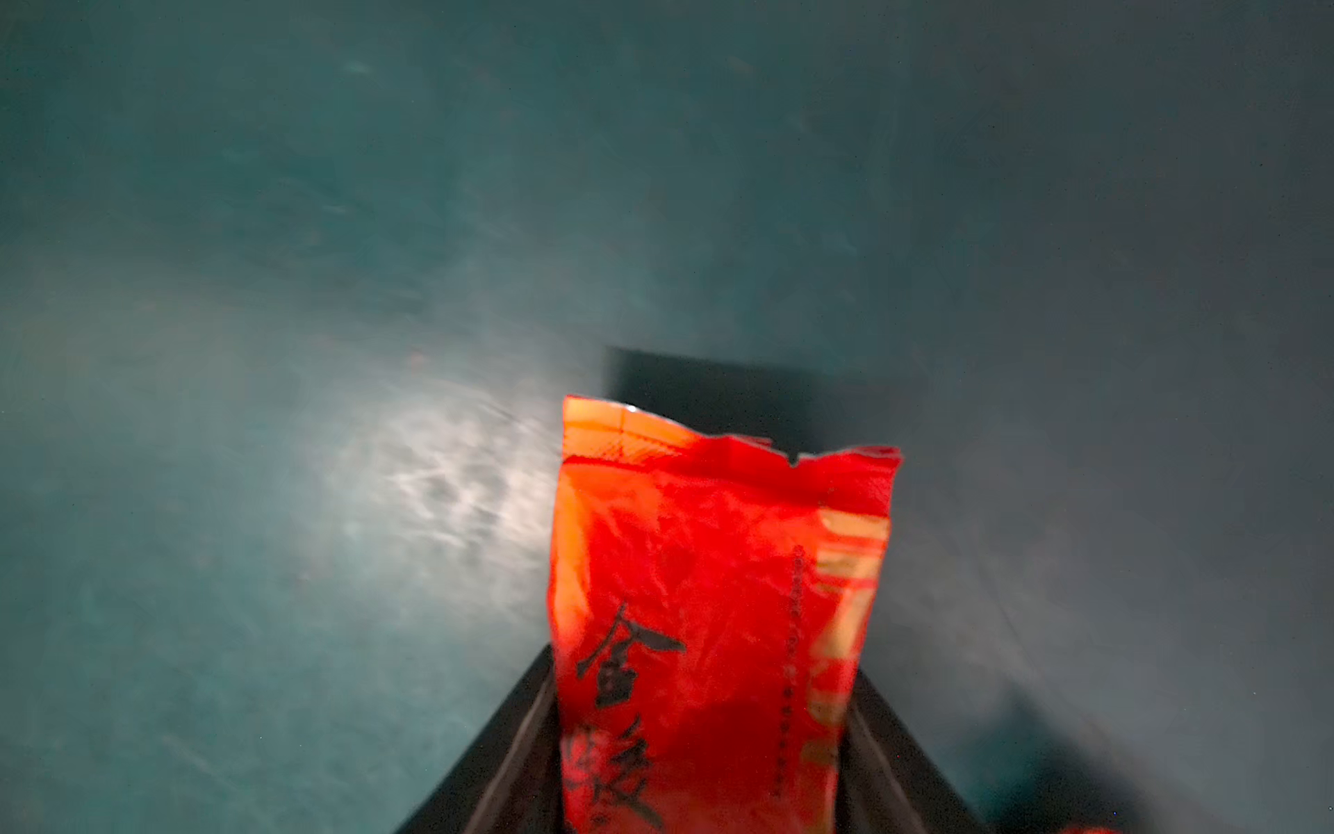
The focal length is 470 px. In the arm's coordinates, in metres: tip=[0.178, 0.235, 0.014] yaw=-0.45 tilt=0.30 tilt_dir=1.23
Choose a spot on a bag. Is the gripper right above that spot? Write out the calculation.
Bag: at (650, 644)
Where the gripper would land: (678, 675)
Gap right in the picture ≈ -0.004 m
Gap up in the picture ≈ 0.024 m
Picture right, in the arm's axes = (cos(yaw), sin(yaw)) = (cos(-0.45), sin(-0.45)) = (0.900, -0.435)
Picture up, in the arm's axes = (-sin(yaw), cos(yaw)) = (0.435, 0.900)
Move = gap right × picture right + gap up × picture up = -0.004 × (0.900, -0.435) + 0.024 × (0.435, 0.900) = (0.007, 0.023) m
New position = tip + move = (0.178, 0.235) + (0.007, 0.023) = (0.185, 0.258) m
Length of the move = √(0.007² + 0.023²) = 0.024 m
Lined up (within 0.02 m)? 0.024 ≥ 0.02, so no
